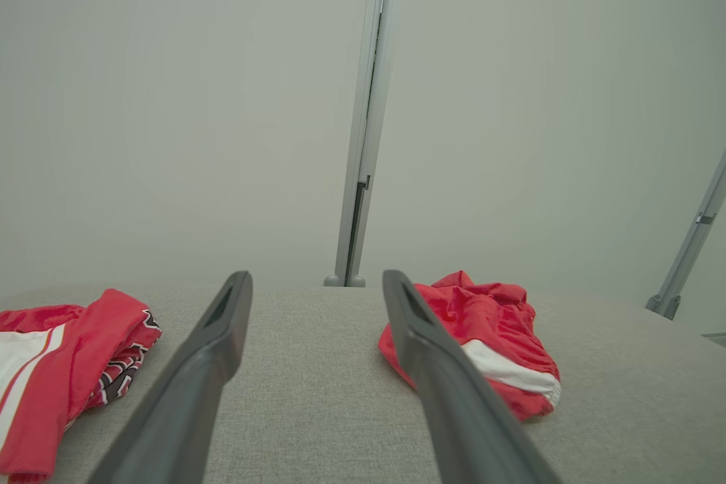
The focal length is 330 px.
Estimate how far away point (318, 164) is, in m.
0.764
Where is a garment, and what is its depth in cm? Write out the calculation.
Location: (484, 311)
Endpoints: (455, 273), (558, 400)
Size in pixels = √((558 - 455)² + (400 - 273)²) = 164 px
Real size ≈ 16.1 cm
Distance = focal length × real size / size in pixels = 330 × 16.1 / 164 = 32.4 cm
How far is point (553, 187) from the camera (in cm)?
84.5
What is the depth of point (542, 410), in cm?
27.5
